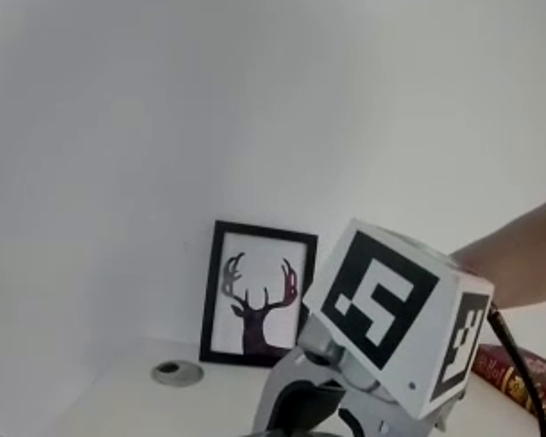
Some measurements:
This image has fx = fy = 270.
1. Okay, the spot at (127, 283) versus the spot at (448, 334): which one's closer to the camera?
The spot at (448, 334).
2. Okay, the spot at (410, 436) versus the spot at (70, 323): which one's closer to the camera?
The spot at (410, 436).
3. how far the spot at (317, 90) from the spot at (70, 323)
Roughly 55.9 cm.
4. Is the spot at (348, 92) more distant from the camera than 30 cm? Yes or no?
Yes.
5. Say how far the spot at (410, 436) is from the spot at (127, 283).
Roughly 42.4 cm.
